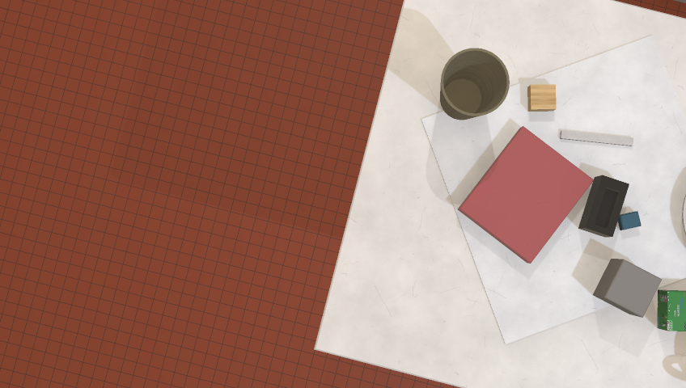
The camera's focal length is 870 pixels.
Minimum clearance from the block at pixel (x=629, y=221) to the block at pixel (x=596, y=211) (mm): 6
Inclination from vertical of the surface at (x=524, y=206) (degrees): 90
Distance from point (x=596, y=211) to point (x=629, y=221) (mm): 52
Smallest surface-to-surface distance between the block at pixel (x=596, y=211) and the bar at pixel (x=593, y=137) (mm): 44
